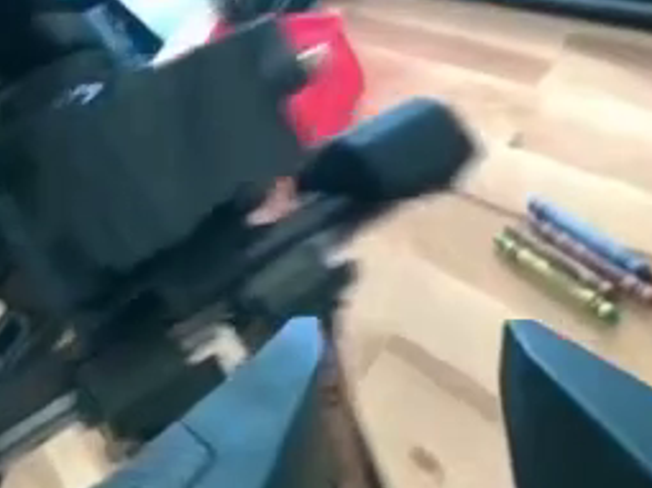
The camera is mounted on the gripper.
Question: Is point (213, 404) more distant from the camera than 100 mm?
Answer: No

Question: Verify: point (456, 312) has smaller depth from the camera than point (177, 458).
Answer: No

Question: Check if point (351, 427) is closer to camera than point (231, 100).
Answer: No

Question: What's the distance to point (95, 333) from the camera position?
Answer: About 207 mm

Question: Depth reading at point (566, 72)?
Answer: About 505 mm

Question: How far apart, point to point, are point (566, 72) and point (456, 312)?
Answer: About 168 mm

